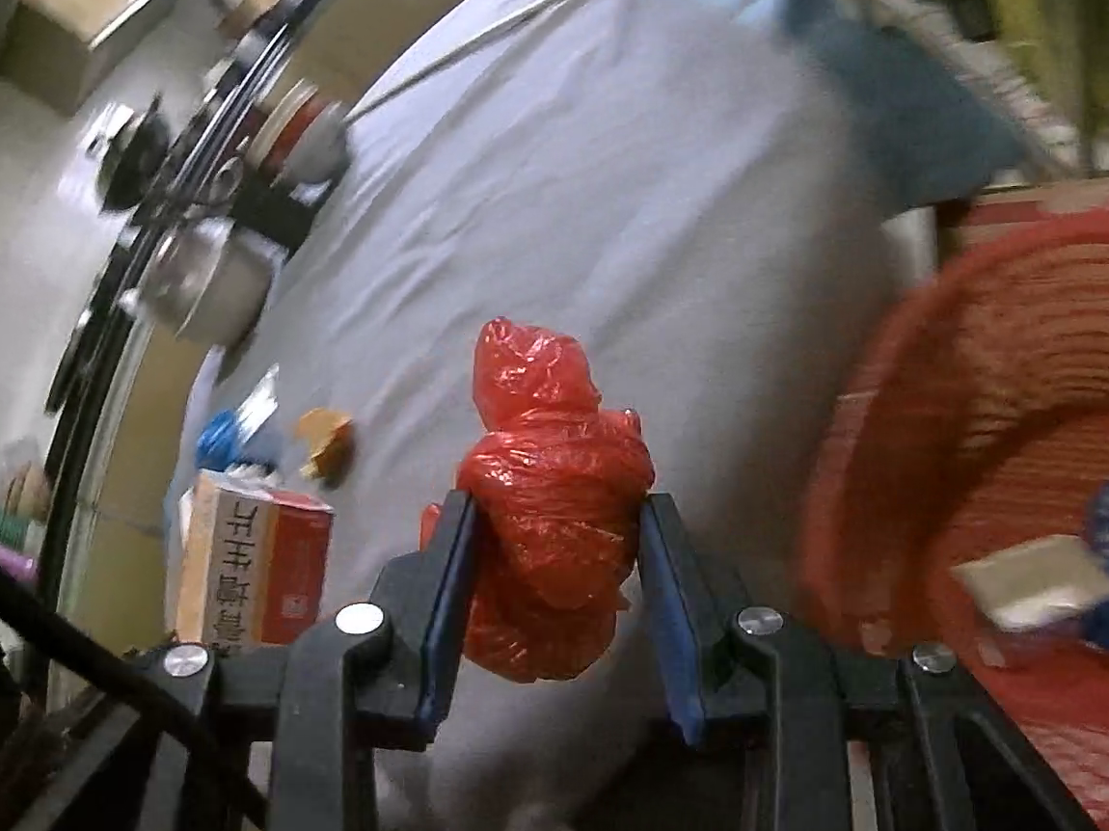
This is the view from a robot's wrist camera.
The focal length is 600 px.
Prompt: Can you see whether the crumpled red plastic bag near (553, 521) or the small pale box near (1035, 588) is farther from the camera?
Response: The small pale box

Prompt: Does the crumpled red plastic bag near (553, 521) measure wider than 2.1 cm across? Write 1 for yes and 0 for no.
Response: 1

